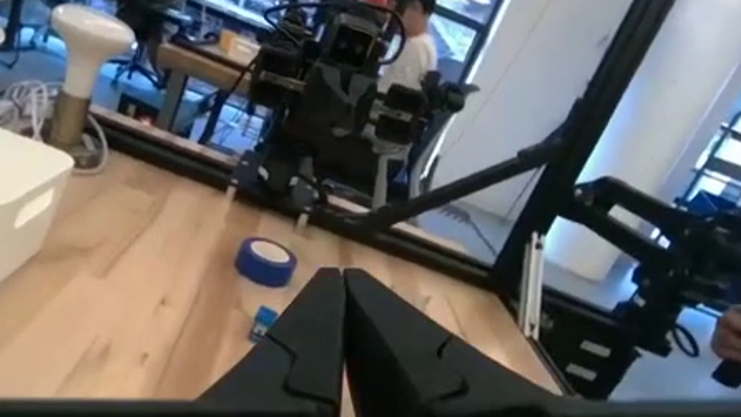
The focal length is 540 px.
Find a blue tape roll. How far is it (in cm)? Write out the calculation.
Position in the image: (266, 263)
Opposite edges: (240, 250), (292, 276)
Apparent size = √((292 - 240)² + (276 - 250)²) = 58 px
Physical size ≈ 5.9 cm
Distance = focal length · physical size / apparent size = 540 · 5.9 / 58 = 54.9 cm
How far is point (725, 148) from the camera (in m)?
3.801
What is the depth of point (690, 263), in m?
0.752
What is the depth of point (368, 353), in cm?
8.2
